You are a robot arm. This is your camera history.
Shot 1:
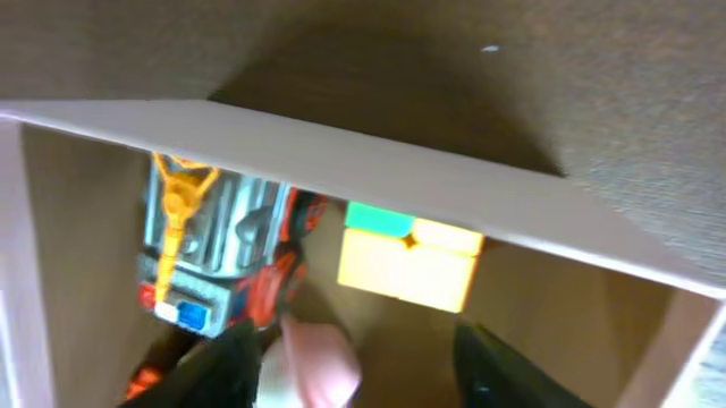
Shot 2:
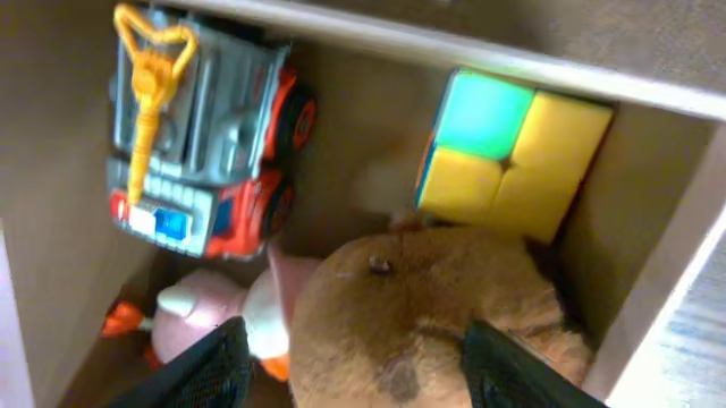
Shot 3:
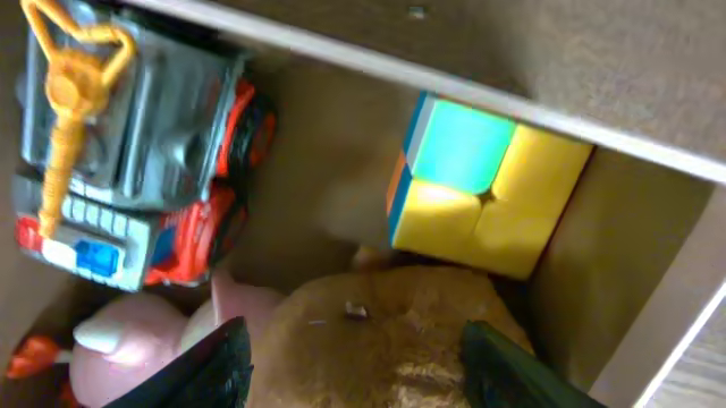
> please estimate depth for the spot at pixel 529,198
Approx. 115 millimetres
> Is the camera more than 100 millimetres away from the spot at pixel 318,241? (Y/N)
Y
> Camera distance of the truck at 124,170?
Approx. 99 millimetres
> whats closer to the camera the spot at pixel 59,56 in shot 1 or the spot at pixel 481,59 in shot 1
The spot at pixel 481,59 in shot 1
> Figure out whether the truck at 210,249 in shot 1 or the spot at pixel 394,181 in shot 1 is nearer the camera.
The spot at pixel 394,181 in shot 1
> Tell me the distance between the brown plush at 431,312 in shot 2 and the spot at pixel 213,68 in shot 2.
Approx. 96 millimetres
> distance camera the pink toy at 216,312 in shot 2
Approx. 175 millimetres
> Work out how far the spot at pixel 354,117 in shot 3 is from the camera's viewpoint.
Approx. 161 millimetres
